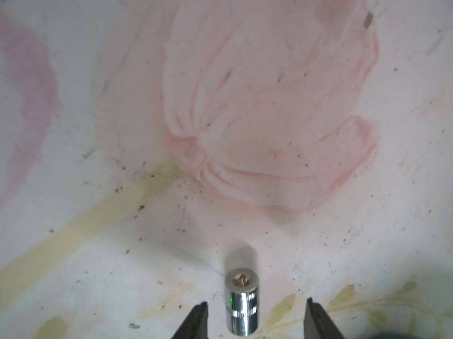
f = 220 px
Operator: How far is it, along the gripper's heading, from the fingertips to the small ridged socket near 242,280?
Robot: 20 millimetres
